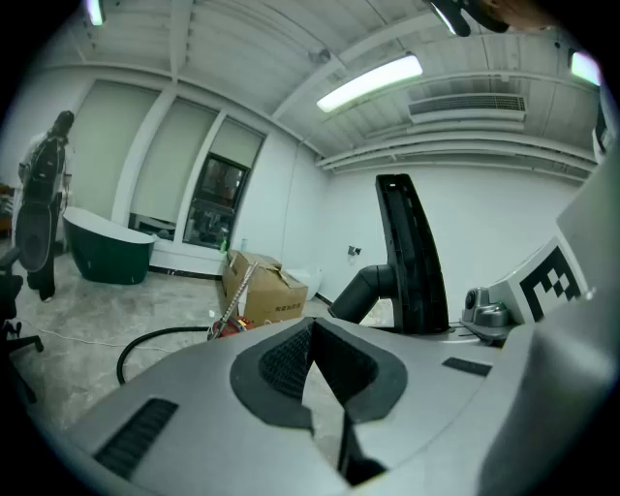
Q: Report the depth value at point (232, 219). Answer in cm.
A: In this image, the depth of point (232, 219) is roughly 220.5 cm.
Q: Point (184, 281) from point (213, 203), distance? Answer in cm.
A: Point (184, 281) and point (213, 203) are 121.9 cm apart.
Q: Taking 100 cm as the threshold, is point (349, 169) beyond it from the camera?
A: Yes
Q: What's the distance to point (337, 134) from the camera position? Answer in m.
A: Point (337, 134) appears at a camera distance of 2.097 m.
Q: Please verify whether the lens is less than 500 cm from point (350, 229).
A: Yes
